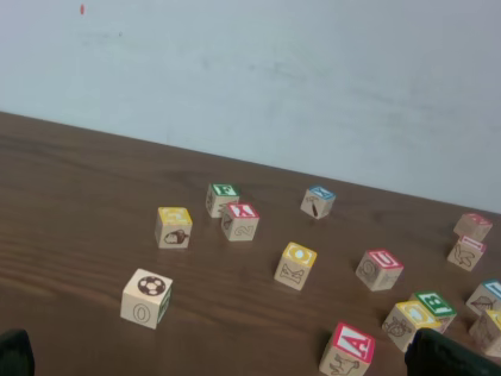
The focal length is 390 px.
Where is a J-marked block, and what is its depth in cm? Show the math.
Pixel: (298, 261)
Edges: (286, 285), (303, 247)
Size in the image = sqrt((303 - 286)^2 + (285 - 247)^2) = 42 px
Real size: about 4.1 cm
Depth = focal length * real size / size in the image = 390 * 4.1 / 42 = 38.1 cm
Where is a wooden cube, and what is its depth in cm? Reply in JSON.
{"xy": [348, 356], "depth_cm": 28.3}
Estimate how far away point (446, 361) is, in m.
0.08
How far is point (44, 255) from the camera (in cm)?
34.7
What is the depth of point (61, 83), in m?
0.57
